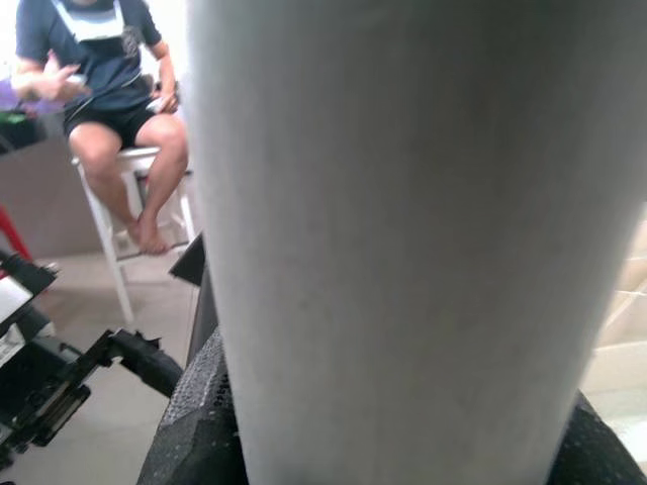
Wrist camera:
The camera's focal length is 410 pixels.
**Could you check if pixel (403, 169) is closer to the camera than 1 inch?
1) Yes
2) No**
2

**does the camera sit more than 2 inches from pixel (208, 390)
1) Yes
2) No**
1

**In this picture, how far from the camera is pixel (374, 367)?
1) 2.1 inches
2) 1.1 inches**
1

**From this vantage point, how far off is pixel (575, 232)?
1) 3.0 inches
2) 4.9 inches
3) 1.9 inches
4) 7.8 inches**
3

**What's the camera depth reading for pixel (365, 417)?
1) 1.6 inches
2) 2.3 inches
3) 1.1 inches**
2

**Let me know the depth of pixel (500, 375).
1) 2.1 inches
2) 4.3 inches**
1

